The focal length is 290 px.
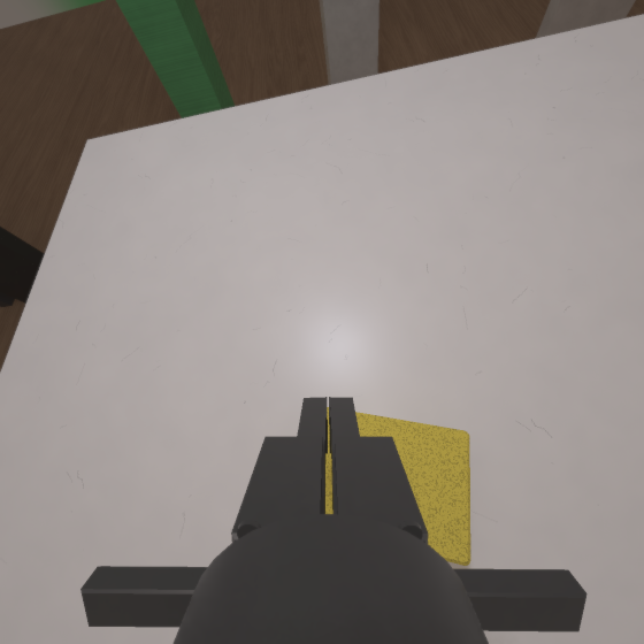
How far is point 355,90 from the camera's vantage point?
401 millimetres

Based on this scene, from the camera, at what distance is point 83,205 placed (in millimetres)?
385

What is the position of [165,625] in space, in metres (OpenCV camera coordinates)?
(-0.036, 0.069, 0.067)

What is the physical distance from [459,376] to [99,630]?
30.6 centimetres

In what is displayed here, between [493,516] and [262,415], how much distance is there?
0.174 meters

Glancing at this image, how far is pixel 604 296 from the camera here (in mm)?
238

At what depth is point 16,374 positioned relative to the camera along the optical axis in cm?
29.1

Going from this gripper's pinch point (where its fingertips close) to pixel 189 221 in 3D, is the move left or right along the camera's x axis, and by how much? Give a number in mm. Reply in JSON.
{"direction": "left", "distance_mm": 159}

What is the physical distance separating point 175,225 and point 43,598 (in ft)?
1.110

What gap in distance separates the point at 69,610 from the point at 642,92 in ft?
2.308

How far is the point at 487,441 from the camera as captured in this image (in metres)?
0.209

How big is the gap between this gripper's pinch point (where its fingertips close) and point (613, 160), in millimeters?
380

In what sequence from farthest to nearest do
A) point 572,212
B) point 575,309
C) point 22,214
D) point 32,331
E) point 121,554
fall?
point 22,214, point 32,331, point 572,212, point 575,309, point 121,554

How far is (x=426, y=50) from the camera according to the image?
1837mm

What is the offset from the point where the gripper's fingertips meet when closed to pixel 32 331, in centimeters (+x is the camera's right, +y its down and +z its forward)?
(-30.8, -3.7, 15.8)

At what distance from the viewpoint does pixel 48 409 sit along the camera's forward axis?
0.270 metres

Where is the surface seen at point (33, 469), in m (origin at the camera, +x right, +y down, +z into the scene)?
(-0.244, 0.125, 0.248)

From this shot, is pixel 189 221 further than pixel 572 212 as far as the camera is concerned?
Yes

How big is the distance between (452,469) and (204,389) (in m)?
0.200

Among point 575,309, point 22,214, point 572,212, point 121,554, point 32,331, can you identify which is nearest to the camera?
point 121,554

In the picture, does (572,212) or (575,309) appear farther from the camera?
(572,212)

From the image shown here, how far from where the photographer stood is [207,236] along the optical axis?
1.081 feet

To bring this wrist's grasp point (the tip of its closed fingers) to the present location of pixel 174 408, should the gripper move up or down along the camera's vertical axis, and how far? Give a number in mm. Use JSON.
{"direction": "down", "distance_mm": 27}

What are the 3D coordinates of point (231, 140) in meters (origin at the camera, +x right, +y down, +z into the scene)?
(-0.121, -0.243, 0.395)

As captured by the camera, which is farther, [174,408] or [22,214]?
[22,214]

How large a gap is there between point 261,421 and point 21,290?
68.59 inches

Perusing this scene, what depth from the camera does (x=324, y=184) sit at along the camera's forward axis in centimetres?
33.6
